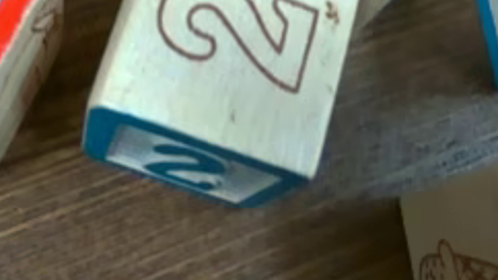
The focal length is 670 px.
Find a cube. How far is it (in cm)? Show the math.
Position in the image: (219, 73)
Endpoints: (115, 23), (333, 98)
Size in the image = √((333 - 115)² + (98 - 23)²) = 231 px
Real size ≈ 3.0 cm
Depth = focal length · real size / size in the image = 670 · 3.0 / 231 = 8.7 cm
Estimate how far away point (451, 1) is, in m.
0.131
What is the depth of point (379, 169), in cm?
12.1
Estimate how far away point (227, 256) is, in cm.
11.3
